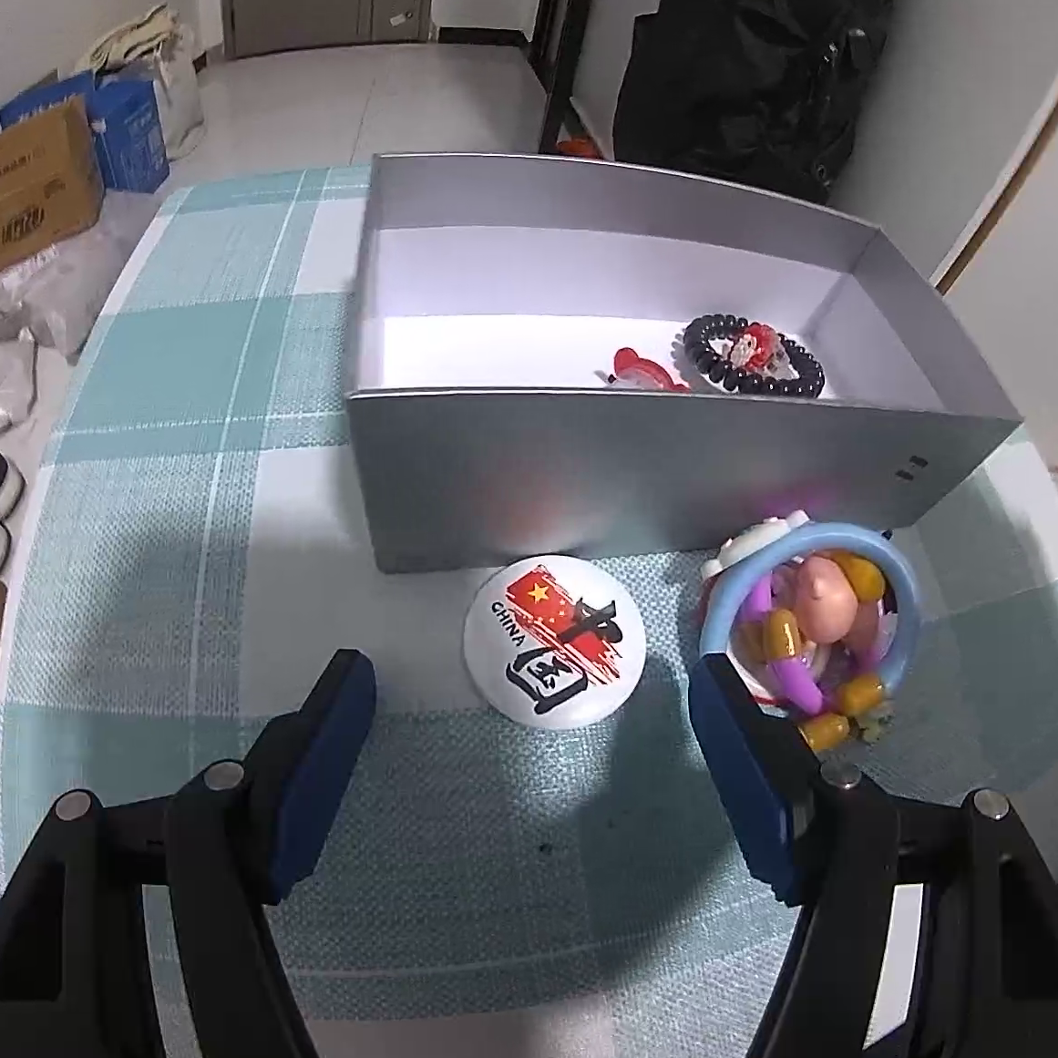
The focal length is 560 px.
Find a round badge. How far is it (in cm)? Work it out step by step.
Position in the image: (553, 629)
Edges: (464, 642), (645, 642)
Span in pixels = 645 - 464 = 181 px
True span ≈ 4.2 cm
Distance from the camera = focal length × true span / span in pixels = 560 × 4.2 / 181 = 13.0 cm
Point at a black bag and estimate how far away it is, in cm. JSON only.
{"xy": [750, 69], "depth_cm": 31.3}
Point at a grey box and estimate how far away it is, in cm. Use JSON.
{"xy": [508, 275], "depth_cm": 17.0}
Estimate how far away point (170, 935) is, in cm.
8.0
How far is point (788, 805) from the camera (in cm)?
6.8
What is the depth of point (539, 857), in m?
0.106
